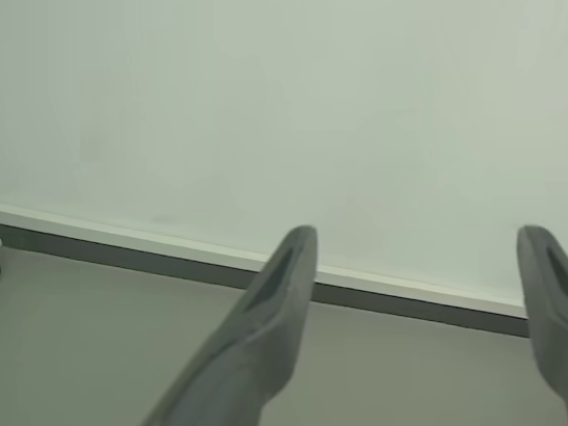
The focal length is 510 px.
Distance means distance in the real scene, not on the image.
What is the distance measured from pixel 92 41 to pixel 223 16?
0.505 feet

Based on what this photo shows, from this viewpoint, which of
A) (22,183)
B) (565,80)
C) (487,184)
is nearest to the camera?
(565,80)

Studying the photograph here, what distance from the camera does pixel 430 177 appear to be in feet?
2.110

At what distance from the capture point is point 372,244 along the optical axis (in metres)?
0.717

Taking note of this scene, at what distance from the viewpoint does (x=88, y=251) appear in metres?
0.792

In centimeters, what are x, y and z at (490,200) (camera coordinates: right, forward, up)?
(27.9, 64.4, 1.9)

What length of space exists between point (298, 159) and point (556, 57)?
341 millimetres

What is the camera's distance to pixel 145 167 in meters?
0.710

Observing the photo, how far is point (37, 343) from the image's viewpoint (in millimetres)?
685

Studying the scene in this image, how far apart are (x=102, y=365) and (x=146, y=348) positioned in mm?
53

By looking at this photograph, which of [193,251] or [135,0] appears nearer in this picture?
[135,0]

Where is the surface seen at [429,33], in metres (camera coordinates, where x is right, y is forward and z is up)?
(0.163, 0.551, 0.205)

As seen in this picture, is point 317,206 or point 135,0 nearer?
point 135,0

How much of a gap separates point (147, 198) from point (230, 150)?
14.1 centimetres

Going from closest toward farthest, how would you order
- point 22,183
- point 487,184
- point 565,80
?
point 565,80 < point 487,184 < point 22,183

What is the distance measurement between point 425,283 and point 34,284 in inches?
21.16

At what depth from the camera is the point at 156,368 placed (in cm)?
67.2

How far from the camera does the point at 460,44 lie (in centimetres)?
54.9

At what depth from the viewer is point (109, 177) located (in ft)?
2.390

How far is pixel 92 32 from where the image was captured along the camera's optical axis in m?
0.627

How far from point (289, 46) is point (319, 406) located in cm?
44.4

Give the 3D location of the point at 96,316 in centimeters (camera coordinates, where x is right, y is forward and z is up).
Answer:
(-23.9, 72.9, -13.6)

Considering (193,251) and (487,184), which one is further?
(193,251)
